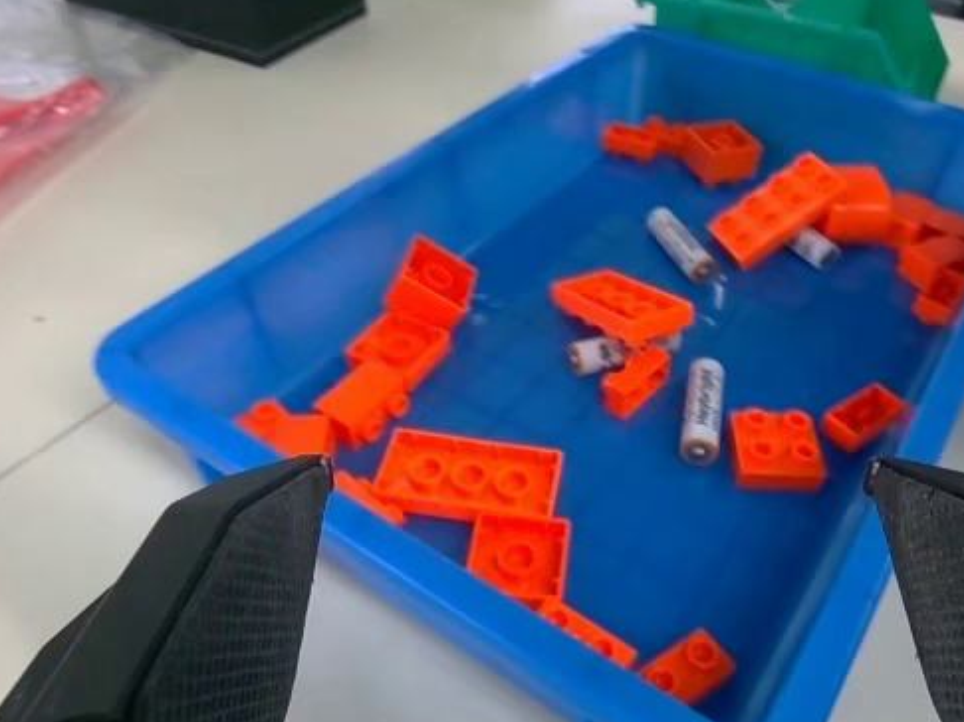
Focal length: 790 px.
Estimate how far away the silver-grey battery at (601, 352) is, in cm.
30.2
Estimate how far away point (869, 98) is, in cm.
37.0
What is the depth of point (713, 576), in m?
0.243
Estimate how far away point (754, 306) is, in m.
0.335
